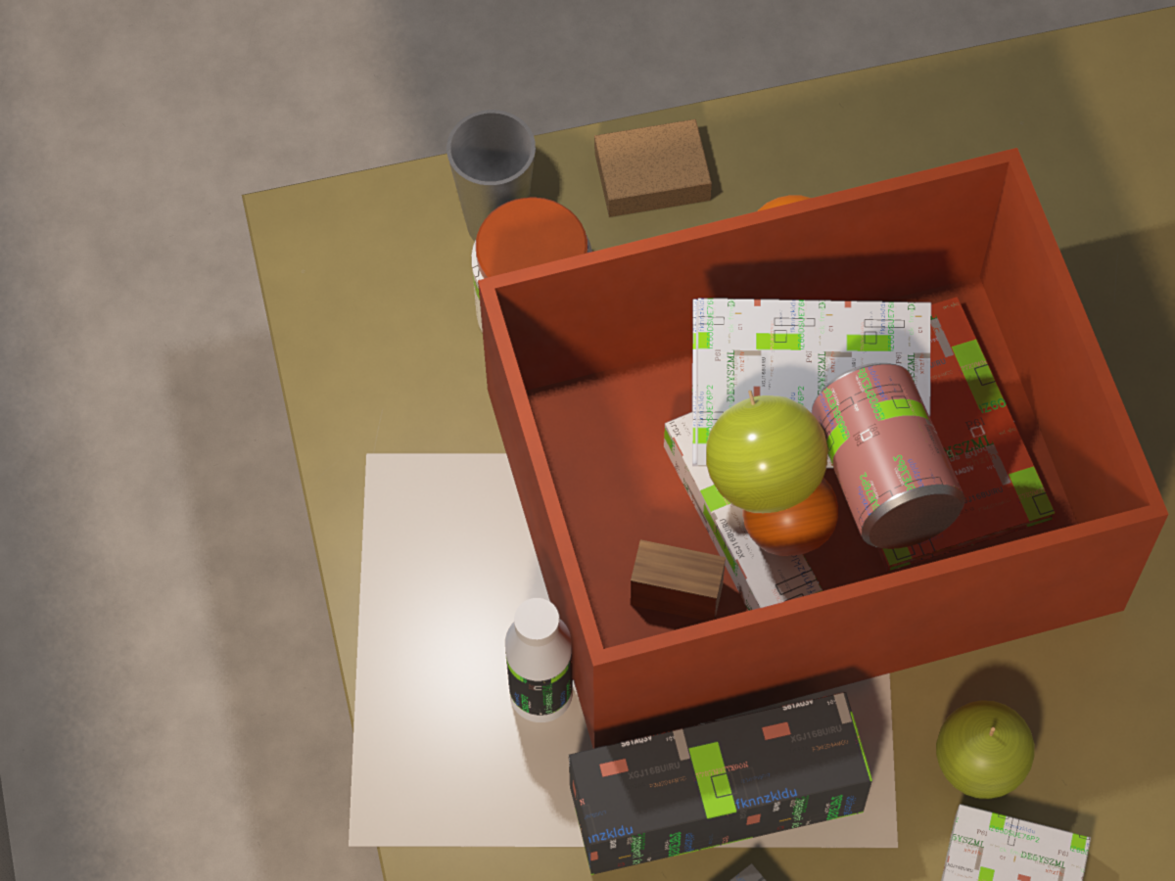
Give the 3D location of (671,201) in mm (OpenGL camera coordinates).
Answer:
(65, 187, -2065)

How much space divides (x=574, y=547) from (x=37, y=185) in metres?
1.10

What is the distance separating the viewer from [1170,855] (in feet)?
6.04

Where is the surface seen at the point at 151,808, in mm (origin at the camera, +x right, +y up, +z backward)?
(-415, -350, -2514)

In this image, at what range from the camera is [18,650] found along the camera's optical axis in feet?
8.48

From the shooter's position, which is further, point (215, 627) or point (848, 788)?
point (215, 627)

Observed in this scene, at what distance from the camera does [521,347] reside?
6.354ft

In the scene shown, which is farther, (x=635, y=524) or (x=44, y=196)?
(x=44, y=196)

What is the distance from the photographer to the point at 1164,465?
6.475 feet

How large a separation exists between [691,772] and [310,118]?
4.126 feet

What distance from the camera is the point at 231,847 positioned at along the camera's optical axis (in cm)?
249.7

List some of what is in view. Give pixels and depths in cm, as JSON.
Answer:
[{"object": "box", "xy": [719, 782], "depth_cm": 179.3}]

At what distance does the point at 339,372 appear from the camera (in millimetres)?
2012

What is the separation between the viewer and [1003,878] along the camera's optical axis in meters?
1.81

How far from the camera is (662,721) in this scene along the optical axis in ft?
6.10

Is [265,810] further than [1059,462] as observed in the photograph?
Yes

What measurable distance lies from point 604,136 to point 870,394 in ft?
1.28

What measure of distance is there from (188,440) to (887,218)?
3.285 feet
